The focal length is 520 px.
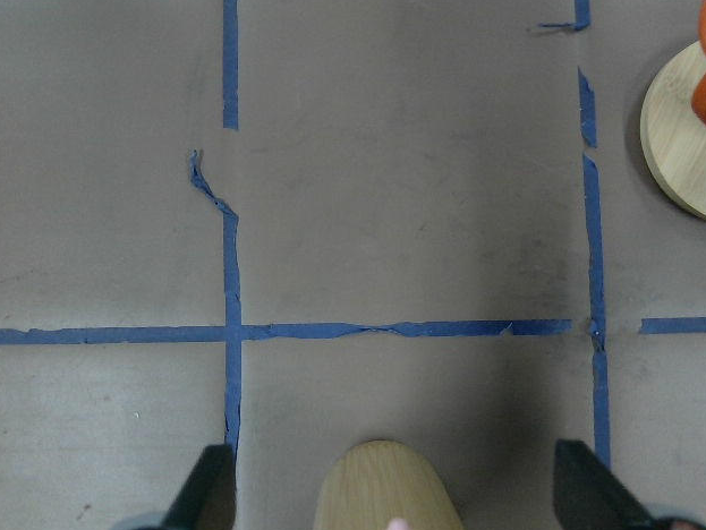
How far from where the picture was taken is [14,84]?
0.345m

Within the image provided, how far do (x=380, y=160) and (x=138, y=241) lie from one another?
0.166m

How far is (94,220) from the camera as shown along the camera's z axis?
341 mm

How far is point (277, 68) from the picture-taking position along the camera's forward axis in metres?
0.345

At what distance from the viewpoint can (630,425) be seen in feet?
1.102

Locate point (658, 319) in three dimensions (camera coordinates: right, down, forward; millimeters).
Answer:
(199, 36, 339)

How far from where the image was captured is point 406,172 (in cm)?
34.2

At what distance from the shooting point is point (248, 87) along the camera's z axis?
0.344 meters

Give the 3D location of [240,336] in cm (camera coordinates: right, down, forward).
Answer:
(-7.2, 4.6, 33.8)

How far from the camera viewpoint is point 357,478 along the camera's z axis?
278mm

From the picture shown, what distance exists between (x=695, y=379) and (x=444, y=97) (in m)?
0.246

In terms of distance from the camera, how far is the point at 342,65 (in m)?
0.345

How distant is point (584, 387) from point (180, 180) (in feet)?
0.964

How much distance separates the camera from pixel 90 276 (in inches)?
13.37

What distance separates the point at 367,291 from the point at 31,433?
23.4cm

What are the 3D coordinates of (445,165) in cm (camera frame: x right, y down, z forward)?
(6.1, -6.5, 34.2)

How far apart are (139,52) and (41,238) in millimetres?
138

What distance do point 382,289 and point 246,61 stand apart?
0.175m
